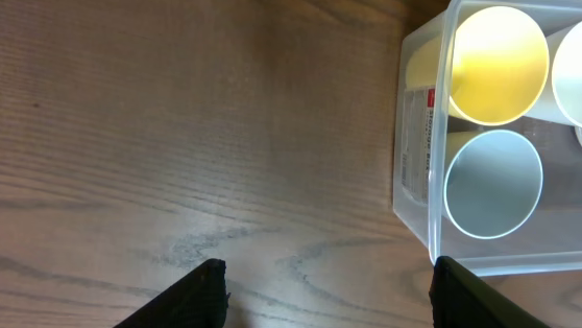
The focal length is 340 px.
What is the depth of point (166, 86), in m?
0.265
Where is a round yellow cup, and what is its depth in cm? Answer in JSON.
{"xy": [501, 50], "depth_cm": 25.0}
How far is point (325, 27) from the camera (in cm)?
28.2
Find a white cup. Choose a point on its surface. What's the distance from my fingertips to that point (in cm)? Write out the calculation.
Where the fingertips would meet: at (319, 275), depth ~ 9.5 cm
White cup: at (493, 174), depth ~ 27.2 cm
Ahead = object depth - fingertip depth = 27.2 - 9.5 = 17.7 cm
Right of the fingertips ~ 13.9 cm
Down from the fingertips ~ -1.8 cm
Distance = sqrt(ahead**2 + right**2 + down**2) = sqrt(17.7**2 + 13.9**2 + (-1.8)**2) = 22.6 cm
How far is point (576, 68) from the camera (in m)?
0.241
